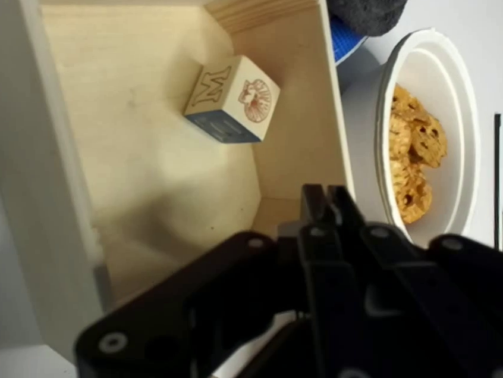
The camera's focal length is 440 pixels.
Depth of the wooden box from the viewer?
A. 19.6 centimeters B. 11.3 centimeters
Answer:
B
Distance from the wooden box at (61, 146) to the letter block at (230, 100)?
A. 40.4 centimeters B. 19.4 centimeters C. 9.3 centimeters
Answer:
C
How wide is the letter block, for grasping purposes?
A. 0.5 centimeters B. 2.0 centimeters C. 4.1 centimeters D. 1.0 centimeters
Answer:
C
